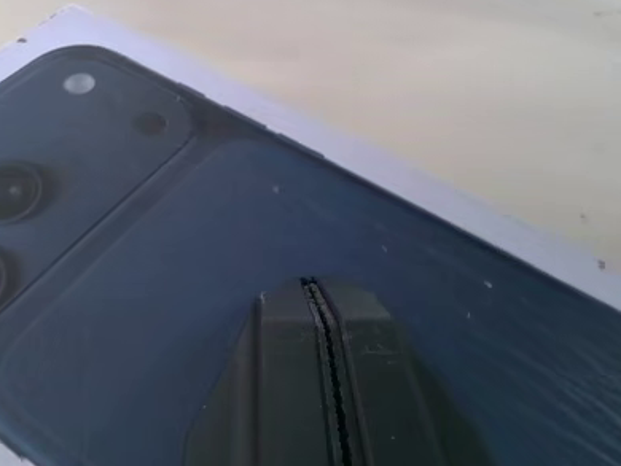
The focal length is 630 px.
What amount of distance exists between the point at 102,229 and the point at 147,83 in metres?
0.044

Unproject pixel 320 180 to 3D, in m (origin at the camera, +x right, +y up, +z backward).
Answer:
(0.002, 0.011, -0.129)

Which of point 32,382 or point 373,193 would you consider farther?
point 373,193

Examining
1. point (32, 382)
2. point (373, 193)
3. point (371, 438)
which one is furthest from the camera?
point (373, 193)

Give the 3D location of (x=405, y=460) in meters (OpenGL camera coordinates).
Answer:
(0.009, -0.022, -0.061)

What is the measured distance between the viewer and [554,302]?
4.63 inches

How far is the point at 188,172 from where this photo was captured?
126mm

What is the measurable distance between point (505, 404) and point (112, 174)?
8.4 centimetres

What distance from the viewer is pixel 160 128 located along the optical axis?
0.133 m

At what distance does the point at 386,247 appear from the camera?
0.121 m

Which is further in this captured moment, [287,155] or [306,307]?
[287,155]

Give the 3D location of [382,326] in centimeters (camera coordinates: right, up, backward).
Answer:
(0.9, -1.2, -7.7)

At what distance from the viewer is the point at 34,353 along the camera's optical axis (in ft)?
0.309

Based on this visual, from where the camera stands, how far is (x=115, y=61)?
0.482ft

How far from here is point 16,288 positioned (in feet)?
0.334

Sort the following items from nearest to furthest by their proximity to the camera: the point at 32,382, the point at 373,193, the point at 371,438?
the point at 371,438 < the point at 32,382 < the point at 373,193

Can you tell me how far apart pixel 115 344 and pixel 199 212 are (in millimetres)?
33

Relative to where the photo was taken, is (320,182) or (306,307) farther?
(320,182)

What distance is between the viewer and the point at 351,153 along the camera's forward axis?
135 mm

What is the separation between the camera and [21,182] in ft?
0.395

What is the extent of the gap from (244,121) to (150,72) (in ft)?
0.091

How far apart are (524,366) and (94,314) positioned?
72 mm
